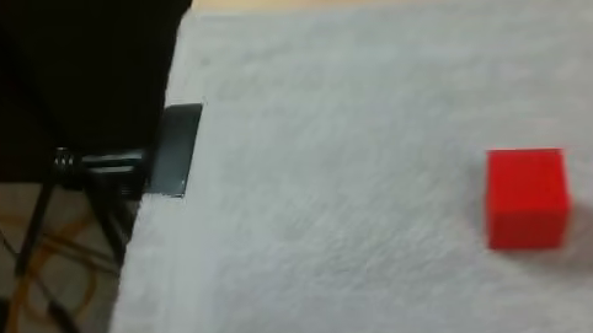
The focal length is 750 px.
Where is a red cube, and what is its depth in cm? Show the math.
Position in the image: (528, 202)
Edges: (527, 149), (527, 248)
Size in the image = 248 - 149 = 99 px
Physical size: about 5.0 cm
Distance from the camera = focal length * physical size / size in the image = 750 * 5.0 / 99 = 37.9 cm
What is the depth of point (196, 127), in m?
0.452
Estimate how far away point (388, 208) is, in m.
0.406
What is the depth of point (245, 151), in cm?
43.7
